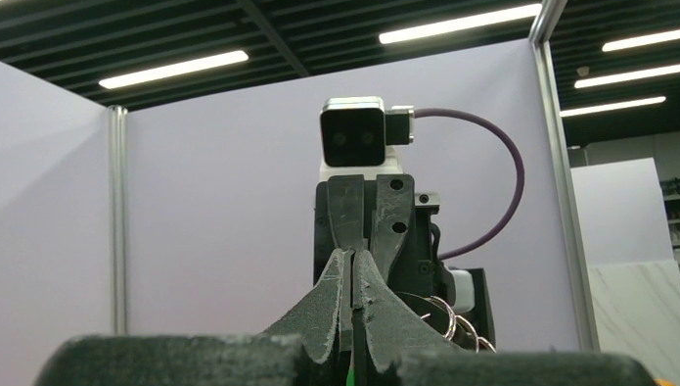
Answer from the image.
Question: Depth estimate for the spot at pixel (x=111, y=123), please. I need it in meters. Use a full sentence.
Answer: The distance between the lens and the spot at pixel (x=111, y=123) is 1.067 m.

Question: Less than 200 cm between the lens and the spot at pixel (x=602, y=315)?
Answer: No

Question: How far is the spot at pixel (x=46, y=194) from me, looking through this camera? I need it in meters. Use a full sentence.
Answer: The spot at pixel (x=46, y=194) is at a depth of 0.880 m.

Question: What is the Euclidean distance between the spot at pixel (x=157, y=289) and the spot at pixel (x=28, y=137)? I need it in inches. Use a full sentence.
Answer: The actual distance between the spot at pixel (x=157, y=289) and the spot at pixel (x=28, y=137) is close to 16.3 in.

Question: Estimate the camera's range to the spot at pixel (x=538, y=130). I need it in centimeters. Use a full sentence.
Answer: The distance between the lens and the spot at pixel (x=538, y=130) is 85.5 cm.

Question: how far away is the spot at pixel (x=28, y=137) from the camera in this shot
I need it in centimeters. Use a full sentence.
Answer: From the lens, the spot at pixel (x=28, y=137) is about 86.0 cm away.

